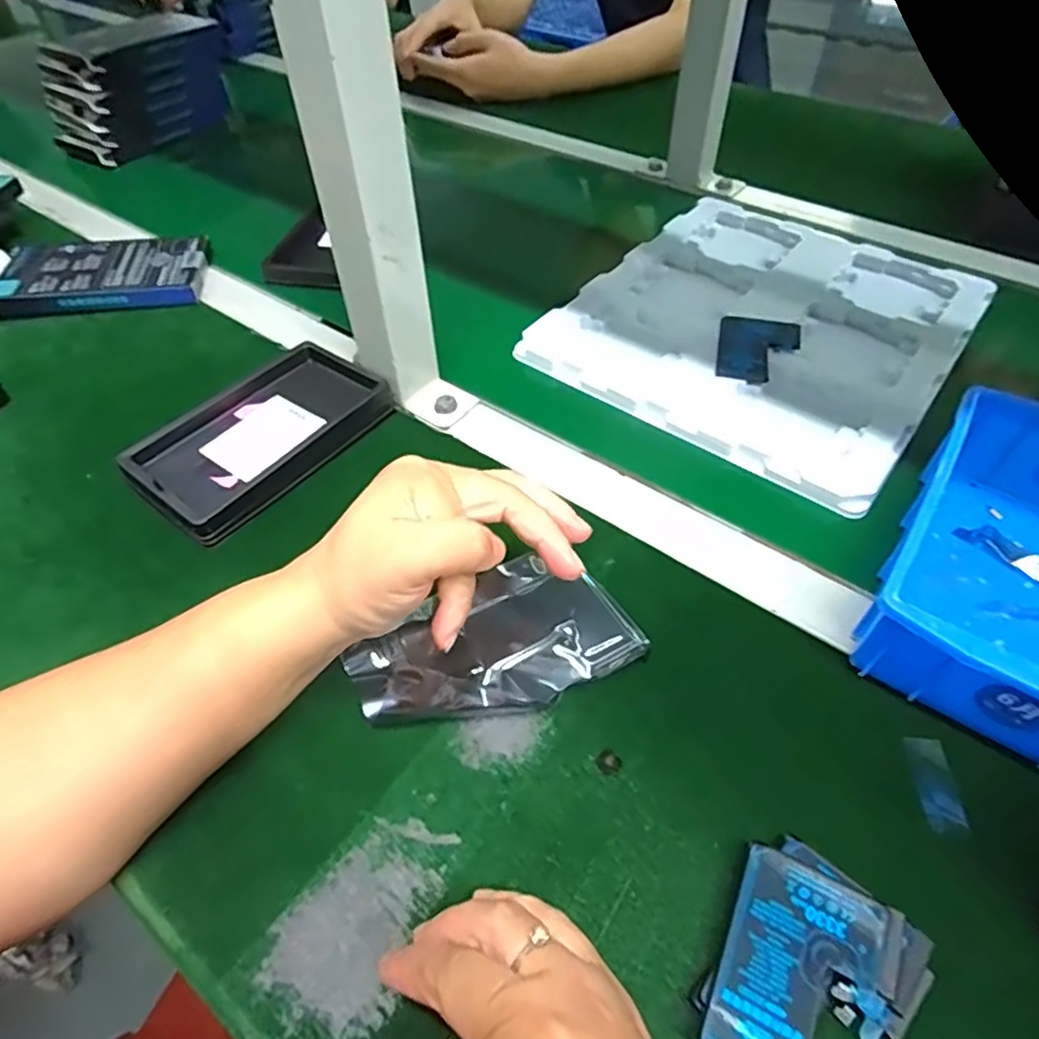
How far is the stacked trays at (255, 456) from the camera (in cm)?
43.3
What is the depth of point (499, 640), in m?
0.332
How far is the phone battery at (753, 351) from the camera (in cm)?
49.0
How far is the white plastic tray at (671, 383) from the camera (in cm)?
52.5
